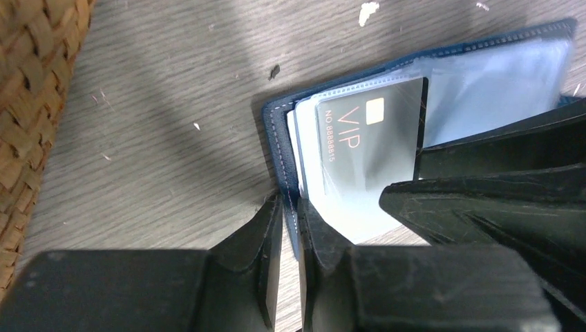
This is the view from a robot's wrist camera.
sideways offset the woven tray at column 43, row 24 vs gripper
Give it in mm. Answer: left 42mm
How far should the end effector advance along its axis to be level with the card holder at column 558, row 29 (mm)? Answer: approx. 70mm
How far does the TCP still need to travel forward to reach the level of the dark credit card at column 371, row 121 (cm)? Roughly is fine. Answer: approx. 2cm
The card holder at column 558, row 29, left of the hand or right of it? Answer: right
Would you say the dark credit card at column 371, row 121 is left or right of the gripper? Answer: right
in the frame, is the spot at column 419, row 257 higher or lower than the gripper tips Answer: lower
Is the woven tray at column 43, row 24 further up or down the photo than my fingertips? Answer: up
